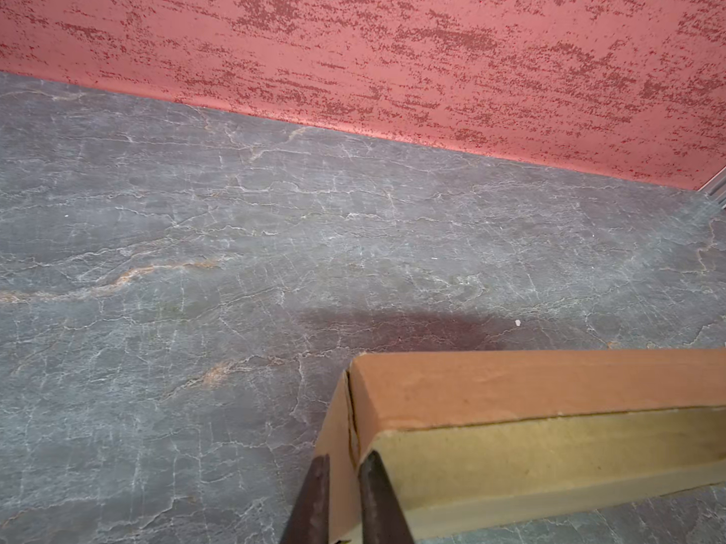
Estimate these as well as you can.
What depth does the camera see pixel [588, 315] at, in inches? 14.2 in
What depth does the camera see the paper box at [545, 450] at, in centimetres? 10.0 cm
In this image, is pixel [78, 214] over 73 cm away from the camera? no
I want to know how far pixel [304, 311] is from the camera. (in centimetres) 28.8 cm
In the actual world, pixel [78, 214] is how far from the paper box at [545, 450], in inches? 15.0 in
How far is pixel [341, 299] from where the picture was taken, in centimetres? 30.4 cm
